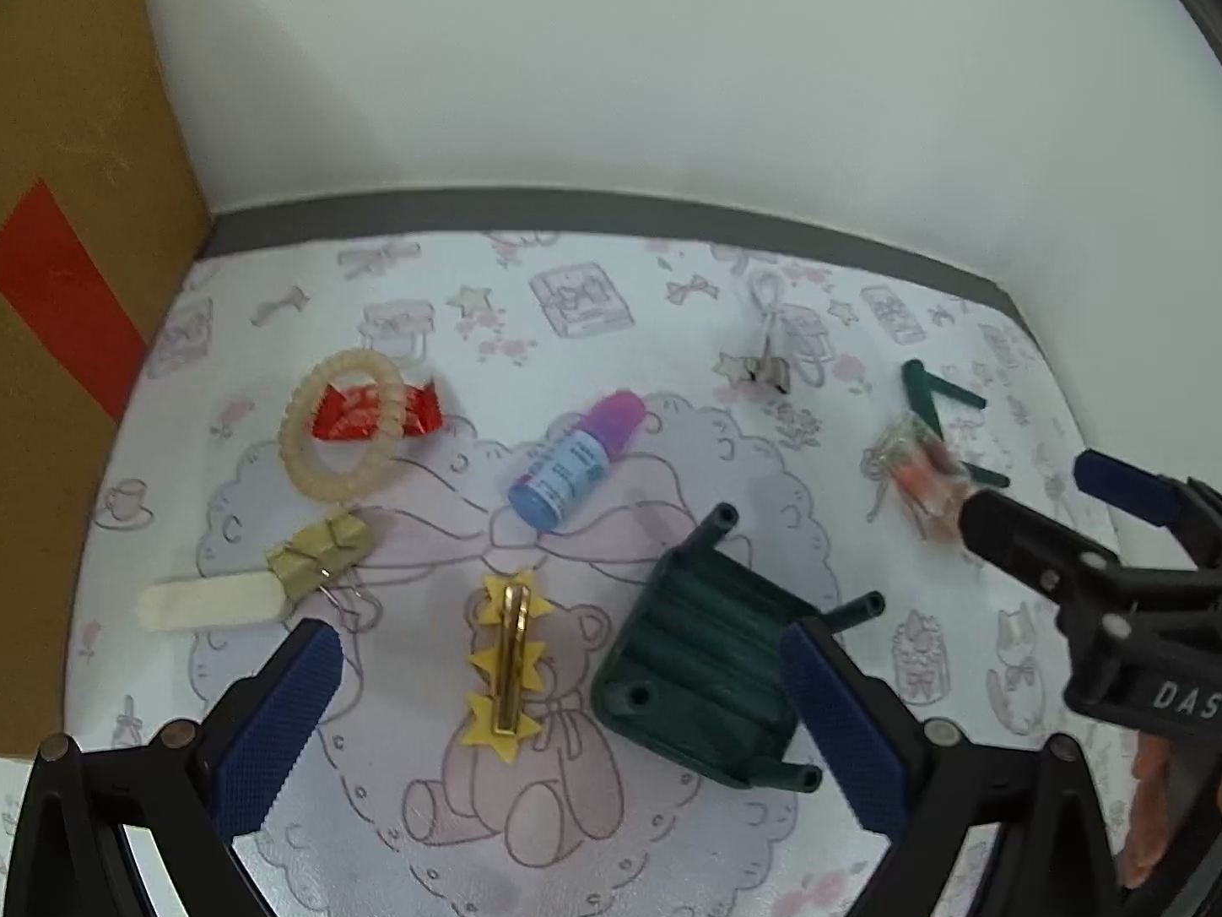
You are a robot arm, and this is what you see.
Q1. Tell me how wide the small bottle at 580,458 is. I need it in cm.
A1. ~1.8 centimeters

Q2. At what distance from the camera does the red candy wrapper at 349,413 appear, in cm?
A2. ~16.4 centimeters

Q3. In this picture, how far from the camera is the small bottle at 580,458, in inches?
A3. ~6.4 inches

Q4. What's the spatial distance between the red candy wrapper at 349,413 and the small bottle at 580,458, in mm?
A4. ~79 millimeters

